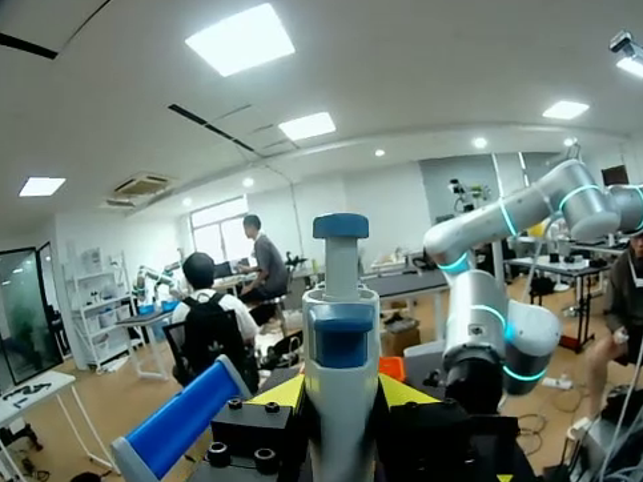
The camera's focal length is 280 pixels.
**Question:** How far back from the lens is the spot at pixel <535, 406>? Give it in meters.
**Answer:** 1.163 m

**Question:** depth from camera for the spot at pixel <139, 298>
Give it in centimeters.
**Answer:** 257.2 cm

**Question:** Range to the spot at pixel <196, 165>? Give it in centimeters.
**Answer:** 369.5 cm

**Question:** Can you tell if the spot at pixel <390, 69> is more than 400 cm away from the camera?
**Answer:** no

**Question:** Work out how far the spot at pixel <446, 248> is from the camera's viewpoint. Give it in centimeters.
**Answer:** 65.2 cm

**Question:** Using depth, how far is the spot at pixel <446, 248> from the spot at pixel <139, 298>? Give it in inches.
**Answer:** 120.2 in

